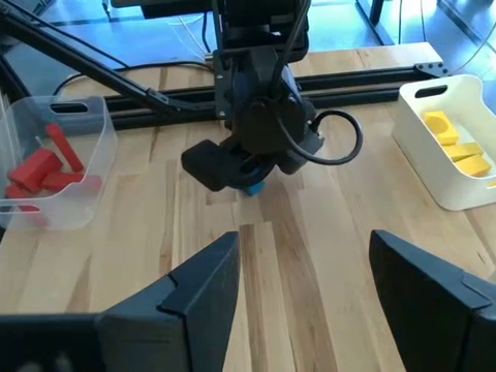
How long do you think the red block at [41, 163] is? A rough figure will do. 6 cm
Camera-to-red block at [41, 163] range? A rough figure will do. 48 cm
